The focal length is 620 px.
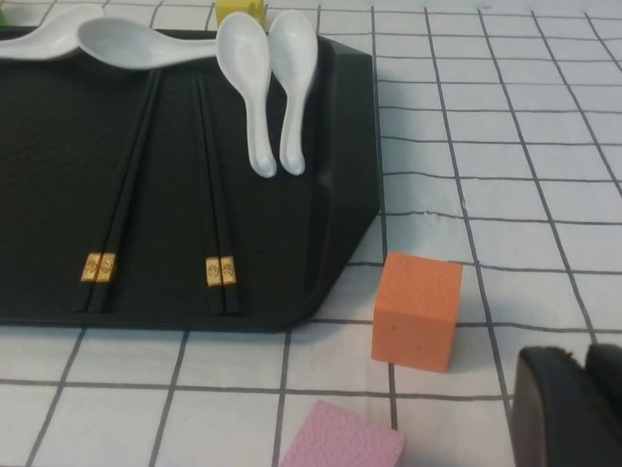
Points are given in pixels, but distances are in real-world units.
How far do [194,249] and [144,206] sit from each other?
0.147 ft

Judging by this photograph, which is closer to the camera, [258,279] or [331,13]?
[258,279]

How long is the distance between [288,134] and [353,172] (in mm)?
64

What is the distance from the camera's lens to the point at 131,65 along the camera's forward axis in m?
0.437

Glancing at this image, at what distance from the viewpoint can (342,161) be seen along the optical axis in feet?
1.071

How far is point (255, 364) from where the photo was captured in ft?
0.876

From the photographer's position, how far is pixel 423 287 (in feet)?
0.833

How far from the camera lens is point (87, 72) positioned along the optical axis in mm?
440

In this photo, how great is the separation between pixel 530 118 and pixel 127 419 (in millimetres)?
303

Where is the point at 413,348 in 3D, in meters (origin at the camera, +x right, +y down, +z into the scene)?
(0.042, 0.048, 0.258)

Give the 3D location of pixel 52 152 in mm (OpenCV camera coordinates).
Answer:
(-154, -48, 372)

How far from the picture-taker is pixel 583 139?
1.267 feet

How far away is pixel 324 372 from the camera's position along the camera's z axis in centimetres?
26.4

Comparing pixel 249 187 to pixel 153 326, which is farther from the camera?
pixel 249 187

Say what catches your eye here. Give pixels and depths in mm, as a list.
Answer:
- pink cube (341,442): 208 mm

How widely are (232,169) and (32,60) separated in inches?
7.78

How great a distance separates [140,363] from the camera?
10.55 inches

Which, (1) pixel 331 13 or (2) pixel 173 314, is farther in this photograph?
(1) pixel 331 13
